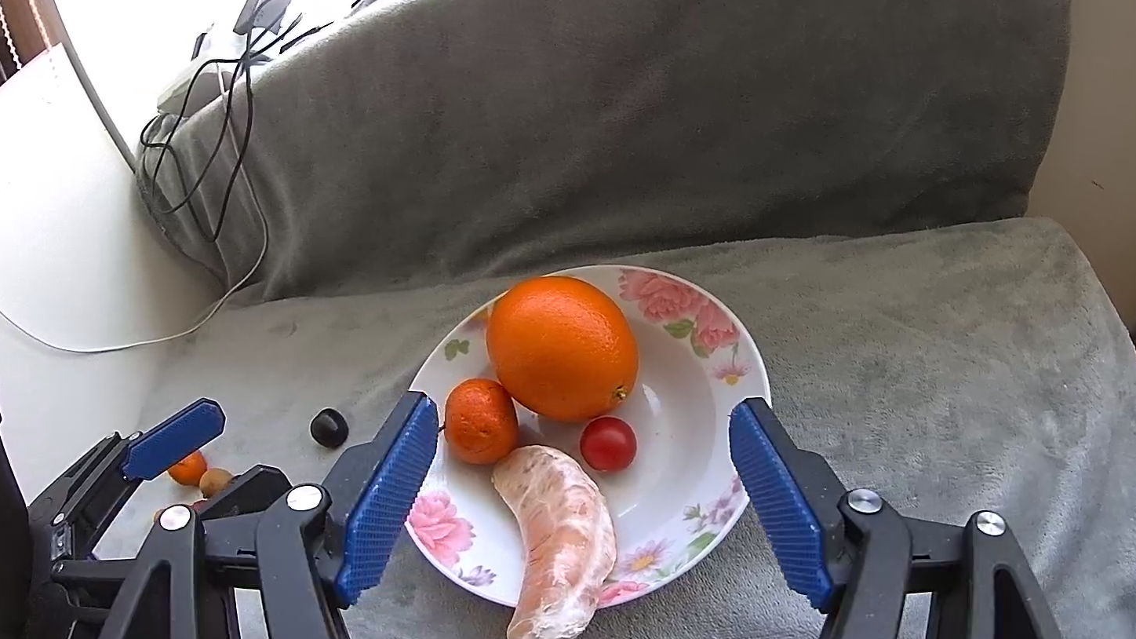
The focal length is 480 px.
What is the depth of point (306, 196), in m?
0.345
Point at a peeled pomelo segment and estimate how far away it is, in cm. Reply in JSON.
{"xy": [556, 550], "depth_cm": 14.7}
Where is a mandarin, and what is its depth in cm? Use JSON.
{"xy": [482, 421], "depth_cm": 20.5}
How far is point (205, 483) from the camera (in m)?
0.242
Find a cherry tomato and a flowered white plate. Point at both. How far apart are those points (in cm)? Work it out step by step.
Cherry tomato: at (609, 444), depth ~ 19.9 cm
Flowered white plate: at (750, 346), depth ~ 20.2 cm
Offset across the image ~ 7.5 cm
Depth offset = 20.2 - 19.9 = 0.3 cm
Straight-line distance = sqrt(offset across the image**2 + depth offset**2) = sqrt(7.5**2 + 0.3**2) = 7.5 cm
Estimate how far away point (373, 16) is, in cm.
24.5
